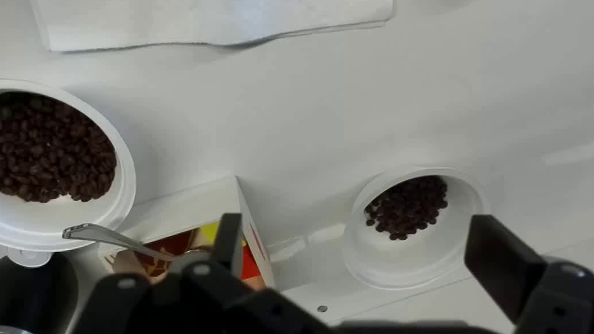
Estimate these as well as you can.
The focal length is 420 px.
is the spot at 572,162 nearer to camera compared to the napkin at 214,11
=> no
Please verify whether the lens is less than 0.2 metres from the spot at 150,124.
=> no
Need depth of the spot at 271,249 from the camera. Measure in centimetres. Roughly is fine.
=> 48 centimetres
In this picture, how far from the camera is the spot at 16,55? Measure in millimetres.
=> 321 millimetres
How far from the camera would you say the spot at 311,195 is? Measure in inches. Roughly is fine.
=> 18 inches
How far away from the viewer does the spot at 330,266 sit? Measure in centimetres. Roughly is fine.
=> 51 centimetres
